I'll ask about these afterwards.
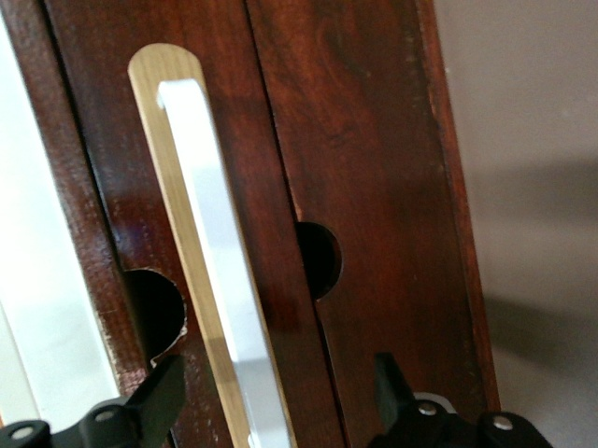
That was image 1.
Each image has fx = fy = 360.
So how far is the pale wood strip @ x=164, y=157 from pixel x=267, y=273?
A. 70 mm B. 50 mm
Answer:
A
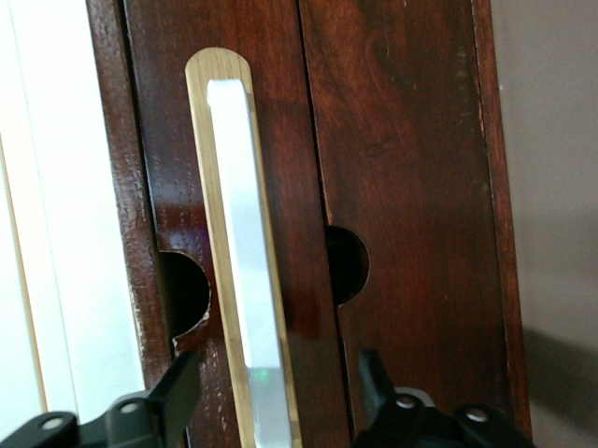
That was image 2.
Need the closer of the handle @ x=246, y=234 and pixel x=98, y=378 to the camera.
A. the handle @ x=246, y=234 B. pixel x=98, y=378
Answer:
A
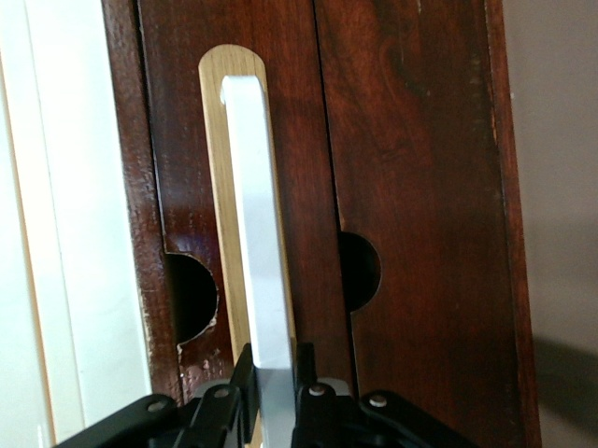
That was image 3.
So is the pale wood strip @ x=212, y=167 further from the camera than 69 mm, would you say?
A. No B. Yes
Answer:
B
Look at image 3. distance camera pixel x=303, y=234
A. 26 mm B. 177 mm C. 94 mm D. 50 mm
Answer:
B
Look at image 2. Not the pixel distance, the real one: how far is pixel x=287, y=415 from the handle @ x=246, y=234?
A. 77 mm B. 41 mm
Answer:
A
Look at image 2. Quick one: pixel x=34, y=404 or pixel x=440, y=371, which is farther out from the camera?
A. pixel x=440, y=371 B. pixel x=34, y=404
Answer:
A
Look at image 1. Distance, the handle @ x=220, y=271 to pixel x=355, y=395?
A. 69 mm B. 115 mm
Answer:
B
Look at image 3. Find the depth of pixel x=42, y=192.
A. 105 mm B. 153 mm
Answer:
B
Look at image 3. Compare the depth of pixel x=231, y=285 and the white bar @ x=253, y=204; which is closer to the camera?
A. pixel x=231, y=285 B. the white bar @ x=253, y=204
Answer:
B
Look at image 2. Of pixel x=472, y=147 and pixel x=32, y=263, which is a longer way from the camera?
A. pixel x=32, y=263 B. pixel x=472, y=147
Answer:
B
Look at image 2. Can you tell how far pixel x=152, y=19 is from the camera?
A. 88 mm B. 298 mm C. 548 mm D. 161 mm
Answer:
D
